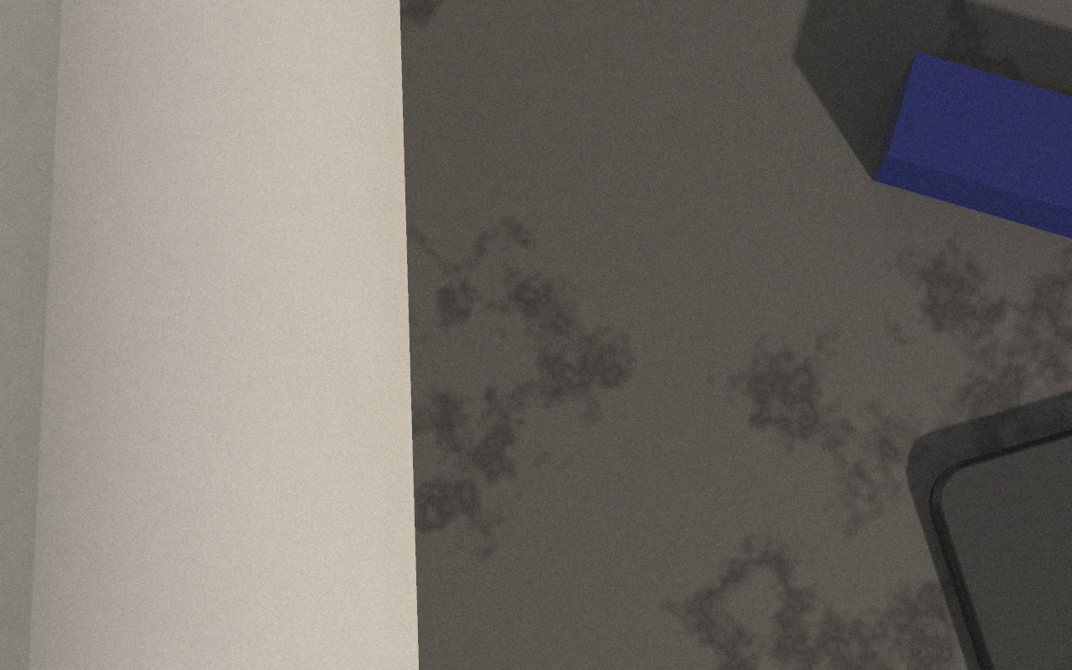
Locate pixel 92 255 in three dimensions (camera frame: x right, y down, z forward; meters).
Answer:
(-0.061, -0.011, 0.318)

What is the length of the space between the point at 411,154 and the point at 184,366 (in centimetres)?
30.8

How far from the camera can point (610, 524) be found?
0.597 m

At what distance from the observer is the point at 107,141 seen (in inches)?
12.84

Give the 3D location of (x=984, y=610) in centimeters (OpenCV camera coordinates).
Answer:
(11.3, 6.9, 58.6)

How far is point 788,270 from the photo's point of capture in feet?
2.001

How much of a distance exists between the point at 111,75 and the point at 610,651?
0.971ft

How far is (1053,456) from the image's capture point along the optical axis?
59.4cm

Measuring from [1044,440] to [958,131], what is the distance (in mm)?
82

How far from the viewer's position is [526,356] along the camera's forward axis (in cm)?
60.5

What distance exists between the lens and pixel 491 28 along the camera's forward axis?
24.45 inches

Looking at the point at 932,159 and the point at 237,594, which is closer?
the point at 237,594

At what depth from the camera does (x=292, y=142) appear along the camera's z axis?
334mm

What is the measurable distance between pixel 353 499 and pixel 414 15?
32.1cm

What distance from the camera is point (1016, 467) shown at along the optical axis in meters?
0.593

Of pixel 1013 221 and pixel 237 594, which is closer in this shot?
pixel 237 594

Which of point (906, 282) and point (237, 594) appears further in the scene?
point (906, 282)

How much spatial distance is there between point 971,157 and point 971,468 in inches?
3.13

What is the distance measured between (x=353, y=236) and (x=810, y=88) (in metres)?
0.303

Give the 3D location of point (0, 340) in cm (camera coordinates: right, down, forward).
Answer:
(-7.3, 0.1, 31.6)

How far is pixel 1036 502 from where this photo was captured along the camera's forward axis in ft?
1.940
